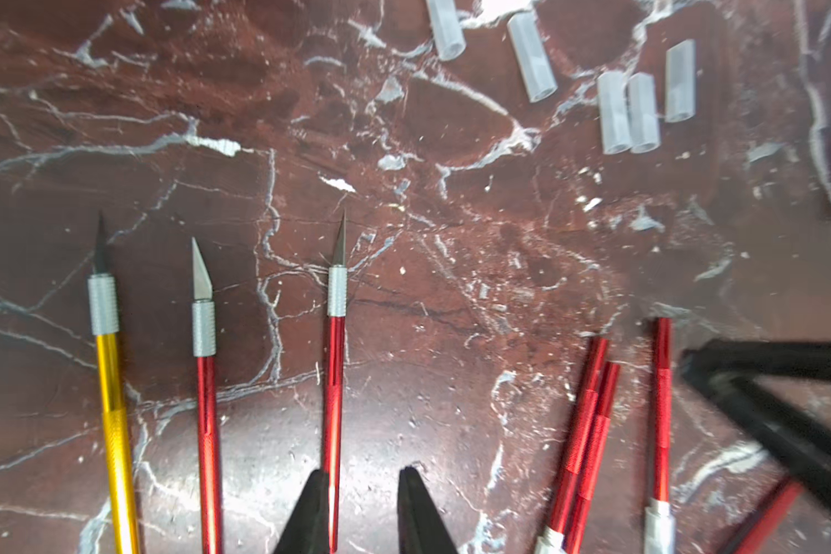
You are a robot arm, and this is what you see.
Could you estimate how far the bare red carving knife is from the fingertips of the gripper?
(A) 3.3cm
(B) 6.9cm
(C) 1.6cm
B
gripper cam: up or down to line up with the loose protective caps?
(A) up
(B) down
A
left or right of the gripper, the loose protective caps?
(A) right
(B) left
A
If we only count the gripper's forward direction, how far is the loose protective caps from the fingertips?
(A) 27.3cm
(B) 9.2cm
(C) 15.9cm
C
